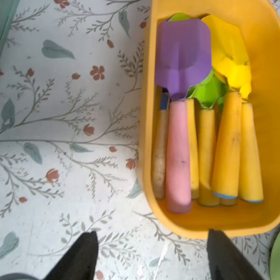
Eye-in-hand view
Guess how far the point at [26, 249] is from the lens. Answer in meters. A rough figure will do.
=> roughly 0.18 m
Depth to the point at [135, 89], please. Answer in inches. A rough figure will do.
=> roughly 9 in
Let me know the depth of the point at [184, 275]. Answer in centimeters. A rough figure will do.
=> roughly 22 cm
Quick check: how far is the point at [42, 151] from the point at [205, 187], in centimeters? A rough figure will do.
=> roughly 17 cm
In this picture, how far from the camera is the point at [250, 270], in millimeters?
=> roughly 68 mm
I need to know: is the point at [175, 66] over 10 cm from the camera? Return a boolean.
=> true
